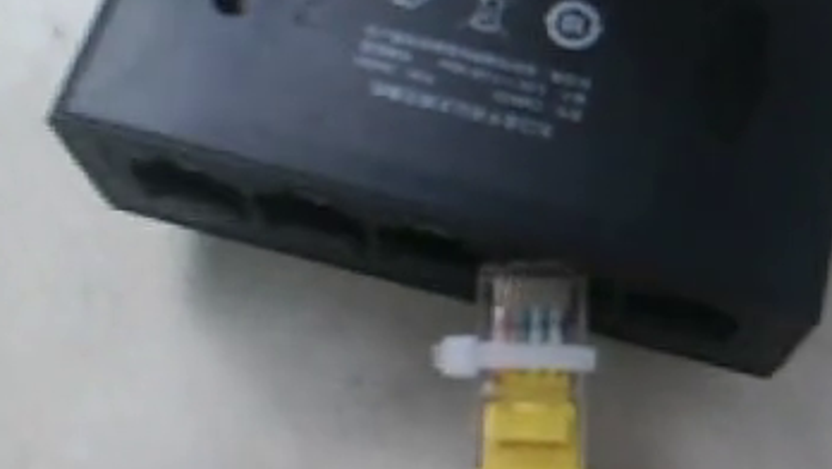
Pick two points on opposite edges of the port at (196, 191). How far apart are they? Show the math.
Physical span ≈ 1.3 cm
Opposite edges: (133, 170), (246, 208)
Apparent span = sqrt((246 - 133)^2 + (208 - 170)^2) = 119 px
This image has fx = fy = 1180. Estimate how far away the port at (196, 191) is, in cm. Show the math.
Distance from the camera = focal length * physical span / apparent span = 1180 * 1.3 / 119 = 12.9 cm
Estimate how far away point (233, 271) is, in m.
0.152
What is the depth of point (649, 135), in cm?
12.7
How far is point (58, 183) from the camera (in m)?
0.154
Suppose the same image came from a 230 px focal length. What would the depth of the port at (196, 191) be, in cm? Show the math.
Distance from the camera = focal length * physical span / apparent span = 230 * 1.3 / 119 = 2.5 cm
